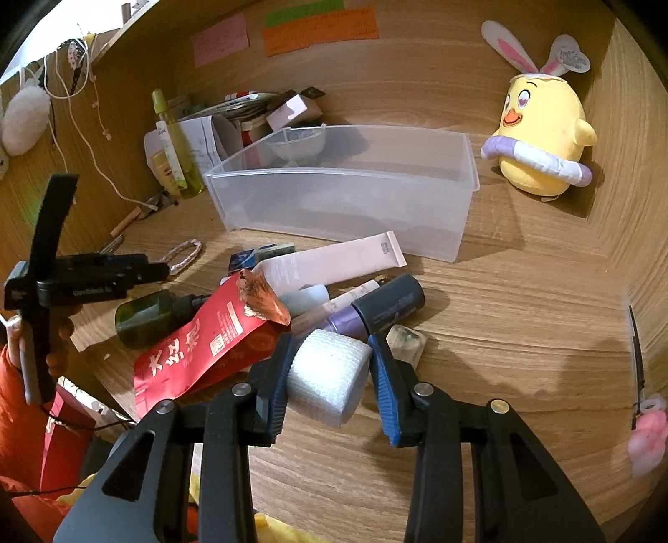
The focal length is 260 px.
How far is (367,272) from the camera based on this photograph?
191 mm

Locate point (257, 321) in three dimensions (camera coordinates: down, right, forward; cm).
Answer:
(2.3, -3.8, 13.2)

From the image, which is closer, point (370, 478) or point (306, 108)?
point (370, 478)

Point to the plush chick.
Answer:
[543,138]

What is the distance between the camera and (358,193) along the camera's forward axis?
0.623ft

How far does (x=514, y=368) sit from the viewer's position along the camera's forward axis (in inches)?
5.00

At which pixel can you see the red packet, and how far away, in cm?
(209, 347), 13.5 cm

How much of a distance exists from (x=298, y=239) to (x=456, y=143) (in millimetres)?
220

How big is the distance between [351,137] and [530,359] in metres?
0.315

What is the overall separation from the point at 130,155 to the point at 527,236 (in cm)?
67.3

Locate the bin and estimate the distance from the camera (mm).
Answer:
[342, 201], 203 mm

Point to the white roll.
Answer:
(328, 378)

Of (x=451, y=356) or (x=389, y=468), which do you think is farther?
(x=451, y=356)

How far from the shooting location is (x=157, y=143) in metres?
0.365

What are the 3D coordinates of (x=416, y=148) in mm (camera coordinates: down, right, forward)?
(-161, 109, 279)

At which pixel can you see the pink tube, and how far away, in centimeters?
(334, 263), 19.5 centimeters

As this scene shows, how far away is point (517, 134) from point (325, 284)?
0.290 metres

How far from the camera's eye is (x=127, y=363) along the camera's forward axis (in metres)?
0.171

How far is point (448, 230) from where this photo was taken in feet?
0.593

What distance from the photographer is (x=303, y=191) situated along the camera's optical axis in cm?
21.0

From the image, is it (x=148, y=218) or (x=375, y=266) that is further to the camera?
(x=148, y=218)

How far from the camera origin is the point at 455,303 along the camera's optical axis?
17.2cm
